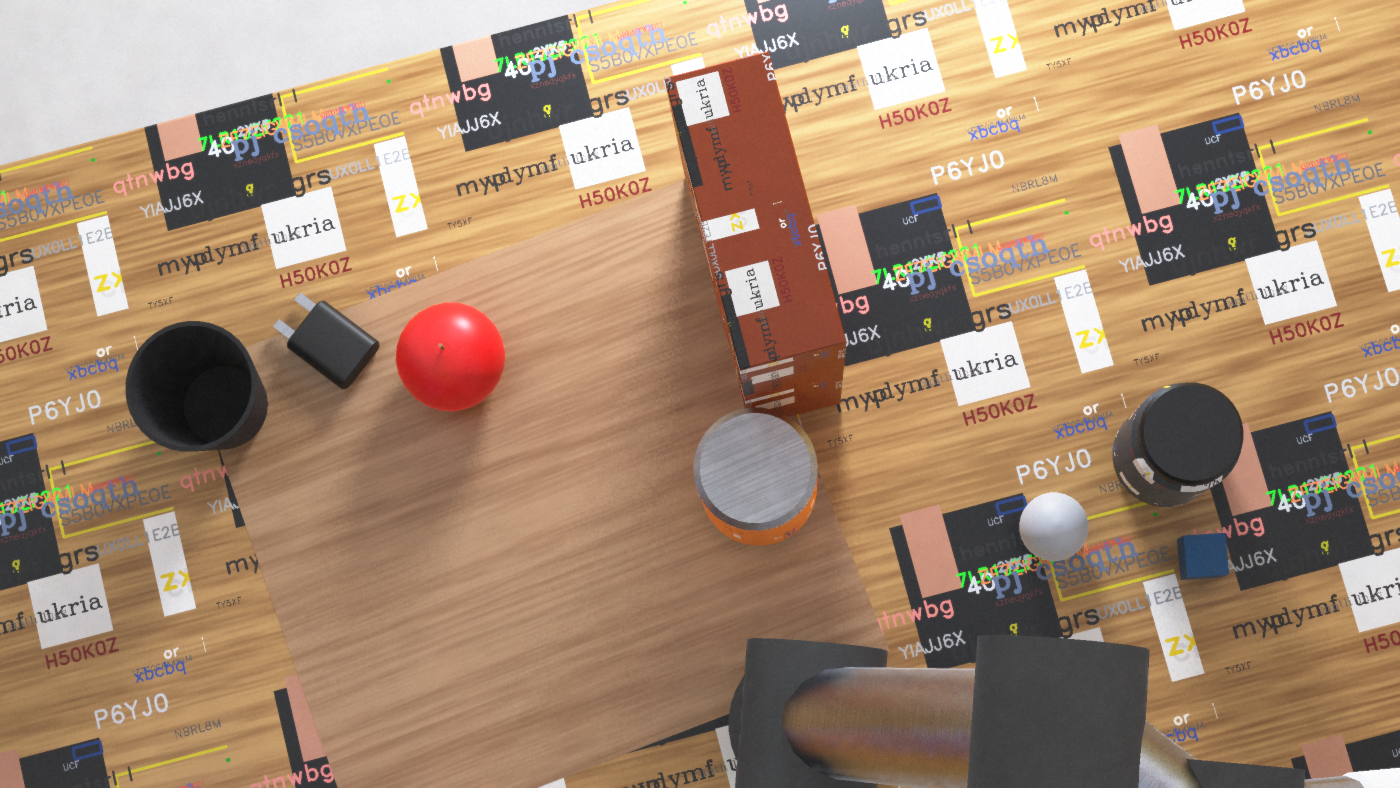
how far away is the box at [758, 235] from the camera in this shot
[centimeters] Round it.
128 centimeters
Looking at this photo, is the ball at [1053, 526] or point [1368, 785] farther from where the picture was taken?
the ball at [1053, 526]
What depth does the camera see the cup at [195, 389] at? [centimeters] Round it.
151 centimeters
If I'm looking through this camera, how far away is the jar at [1178, 444]? [centimeters] Round it.
137 centimeters
Identify whichever of point [899, 73] and point [223, 65] lies farther from the camera.
point [223, 65]
